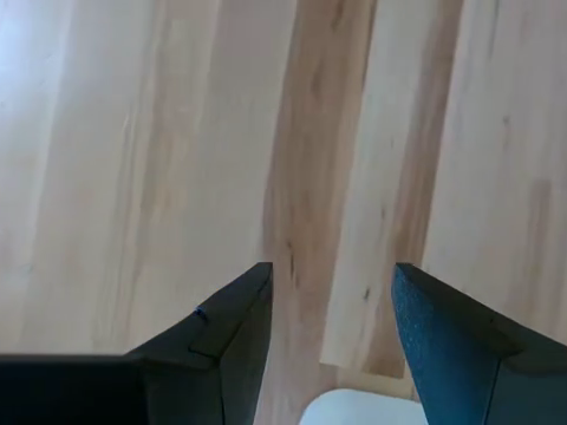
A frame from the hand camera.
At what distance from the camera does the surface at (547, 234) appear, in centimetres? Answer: 18.5 cm
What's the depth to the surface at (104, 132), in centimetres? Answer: 22.9 cm
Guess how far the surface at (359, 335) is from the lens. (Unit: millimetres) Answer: 200 mm
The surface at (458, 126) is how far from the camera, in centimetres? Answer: 19.4 cm
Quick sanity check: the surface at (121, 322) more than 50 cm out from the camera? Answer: No
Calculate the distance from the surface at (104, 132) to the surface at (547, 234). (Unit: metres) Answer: 0.249 m
